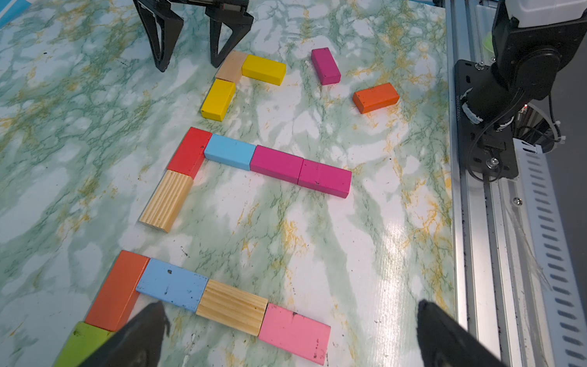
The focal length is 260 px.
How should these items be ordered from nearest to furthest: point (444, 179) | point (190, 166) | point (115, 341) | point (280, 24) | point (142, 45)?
1. point (115, 341)
2. point (190, 166)
3. point (444, 179)
4. point (142, 45)
5. point (280, 24)

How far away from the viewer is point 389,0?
514mm

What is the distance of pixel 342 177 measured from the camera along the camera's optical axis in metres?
0.312

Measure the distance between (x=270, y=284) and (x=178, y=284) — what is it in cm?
8.8

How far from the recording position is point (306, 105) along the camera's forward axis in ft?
1.227

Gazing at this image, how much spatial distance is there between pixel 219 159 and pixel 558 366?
0.388 meters

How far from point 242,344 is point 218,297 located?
0.045 m

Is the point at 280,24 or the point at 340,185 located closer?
the point at 340,185

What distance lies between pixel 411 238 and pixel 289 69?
28.2 cm

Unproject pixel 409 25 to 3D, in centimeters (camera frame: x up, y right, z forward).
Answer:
(27.6, 21.6, 48.2)

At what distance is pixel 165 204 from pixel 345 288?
206 mm

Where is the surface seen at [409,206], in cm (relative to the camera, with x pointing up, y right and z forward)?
(-2.5, 13.9, 32.1)

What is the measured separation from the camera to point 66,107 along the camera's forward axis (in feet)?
1.108

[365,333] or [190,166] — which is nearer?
[365,333]

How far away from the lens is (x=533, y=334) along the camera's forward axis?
27.2cm

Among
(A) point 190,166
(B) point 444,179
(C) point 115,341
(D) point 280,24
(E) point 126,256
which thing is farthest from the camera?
(D) point 280,24

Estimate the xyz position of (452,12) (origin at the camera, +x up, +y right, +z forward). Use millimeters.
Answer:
(320, 316, 516)

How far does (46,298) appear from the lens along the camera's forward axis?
0.246 metres

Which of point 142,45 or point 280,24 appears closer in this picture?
point 142,45

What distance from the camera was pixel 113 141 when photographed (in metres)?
0.322

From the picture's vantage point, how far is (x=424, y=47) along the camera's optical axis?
17.93 inches

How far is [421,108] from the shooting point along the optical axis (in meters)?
0.392

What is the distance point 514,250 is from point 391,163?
0.518 ft
